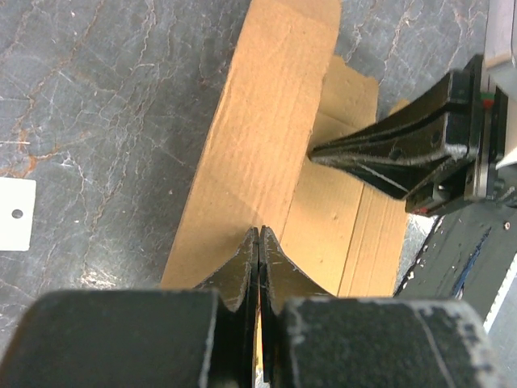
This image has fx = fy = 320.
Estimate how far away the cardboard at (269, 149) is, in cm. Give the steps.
True size ≈ 5.0 cm
Edge pixels: (210, 130), (303, 160)
Size in the image = √((303 − 210)² + (160 − 130)²) = 98 px
Distance = focal length × true size / size in the image = 320 × 5.0 / 98 = 16.3 cm
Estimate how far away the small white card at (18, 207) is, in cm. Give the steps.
True size ≈ 4.5 cm
Edge pixels: (18, 179), (18, 250)
Size in the image = 250 − 179 = 71 px
Distance = focal length × true size / size in the image = 320 × 4.5 / 71 = 20.3 cm
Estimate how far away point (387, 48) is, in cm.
30.4
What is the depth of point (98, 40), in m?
0.215
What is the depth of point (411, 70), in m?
0.314
